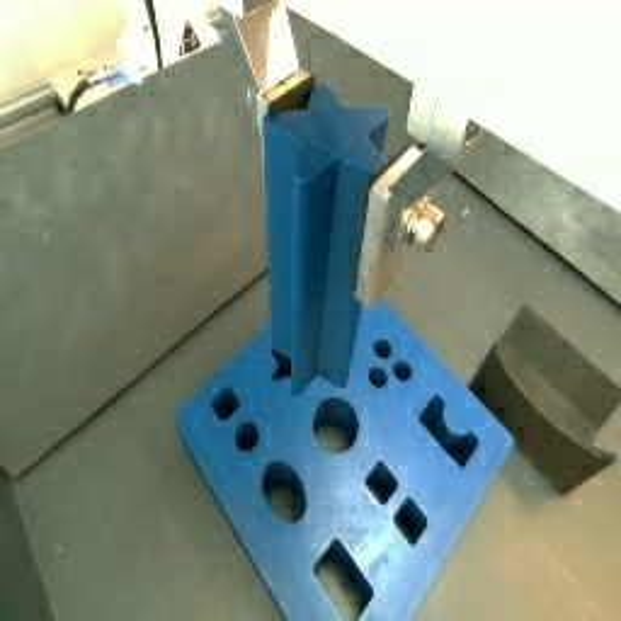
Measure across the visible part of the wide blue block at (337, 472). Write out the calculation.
Real size ≈ 22.5 cm
Opposite edges: (251, 553), (448, 370)
Apparent size = √((448 − 251)² + (553 − 370)²) = 269 px
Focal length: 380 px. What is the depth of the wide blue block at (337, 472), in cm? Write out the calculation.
Distance from the camera = focal length × real size ÷ apparent size = 380 × 22.5 ÷ 269 = 31.8 cm
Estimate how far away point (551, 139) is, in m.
0.069
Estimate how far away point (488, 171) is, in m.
0.592
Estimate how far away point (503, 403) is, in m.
0.388
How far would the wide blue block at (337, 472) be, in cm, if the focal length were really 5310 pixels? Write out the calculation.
Distance from the camera = focal length × real size ÷ apparent size = 5310 × 22.5 ÷ 269 = 444.1 cm
